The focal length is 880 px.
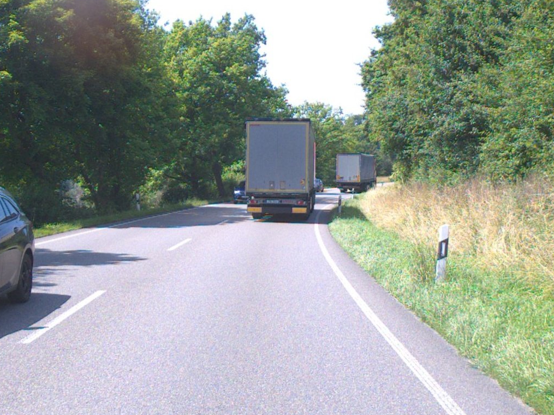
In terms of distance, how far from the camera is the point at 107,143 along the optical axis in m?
40.7

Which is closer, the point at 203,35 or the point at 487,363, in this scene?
the point at 487,363

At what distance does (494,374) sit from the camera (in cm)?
746

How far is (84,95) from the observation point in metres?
33.8

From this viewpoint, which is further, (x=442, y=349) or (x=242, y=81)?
(x=242, y=81)

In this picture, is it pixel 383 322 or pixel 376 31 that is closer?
pixel 383 322

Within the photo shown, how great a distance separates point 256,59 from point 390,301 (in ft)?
173

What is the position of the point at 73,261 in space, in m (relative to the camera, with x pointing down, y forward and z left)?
(1.01, 17.20, 4.00)

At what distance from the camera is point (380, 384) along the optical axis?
6987 mm

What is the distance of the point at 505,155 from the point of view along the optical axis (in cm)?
2664

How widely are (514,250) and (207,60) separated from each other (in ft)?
158

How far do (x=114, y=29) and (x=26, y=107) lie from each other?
194 inches

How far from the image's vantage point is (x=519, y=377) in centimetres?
692

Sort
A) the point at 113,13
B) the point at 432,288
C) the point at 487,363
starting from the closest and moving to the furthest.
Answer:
1. the point at 487,363
2. the point at 432,288
3. the point at 113,13

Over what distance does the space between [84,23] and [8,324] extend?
86.8 feet

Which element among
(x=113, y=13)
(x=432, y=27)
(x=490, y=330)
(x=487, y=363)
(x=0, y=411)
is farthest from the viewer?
(x=113, y=13)

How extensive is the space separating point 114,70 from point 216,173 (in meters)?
37.9

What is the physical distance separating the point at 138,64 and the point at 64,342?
3162 cm

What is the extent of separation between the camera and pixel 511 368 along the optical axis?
723cm

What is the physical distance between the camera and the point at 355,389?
674 cm

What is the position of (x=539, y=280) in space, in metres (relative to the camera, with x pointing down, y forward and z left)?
(0.97, 12.61, -3.71)

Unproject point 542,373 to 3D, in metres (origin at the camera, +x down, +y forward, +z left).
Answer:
(1.17, 6.59, -1.95)

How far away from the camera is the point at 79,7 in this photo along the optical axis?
111 ft
